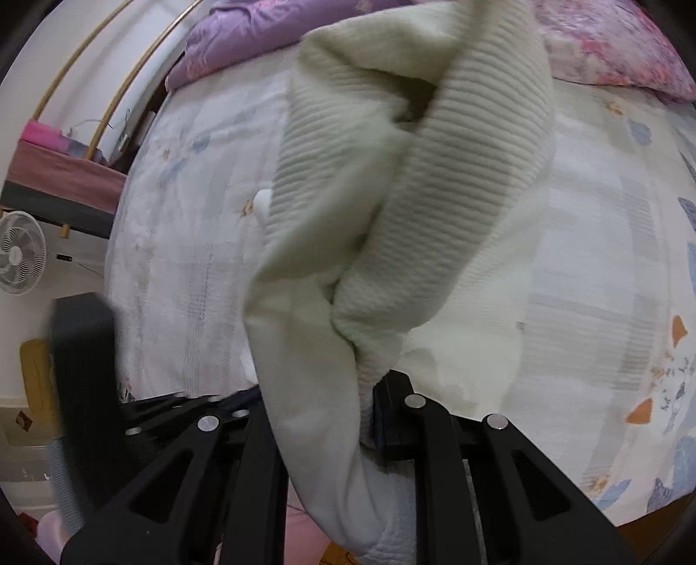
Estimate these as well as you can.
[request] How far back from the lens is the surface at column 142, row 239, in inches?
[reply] roughly 19.5 in
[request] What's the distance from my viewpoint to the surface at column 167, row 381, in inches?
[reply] roughly 16.6 in
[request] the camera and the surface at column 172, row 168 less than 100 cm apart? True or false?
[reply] true
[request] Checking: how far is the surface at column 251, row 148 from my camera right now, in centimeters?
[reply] roughly 40.5 cm
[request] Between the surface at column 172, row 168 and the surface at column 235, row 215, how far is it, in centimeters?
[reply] roughly 30.7 cm
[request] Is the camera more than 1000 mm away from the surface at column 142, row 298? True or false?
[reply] false
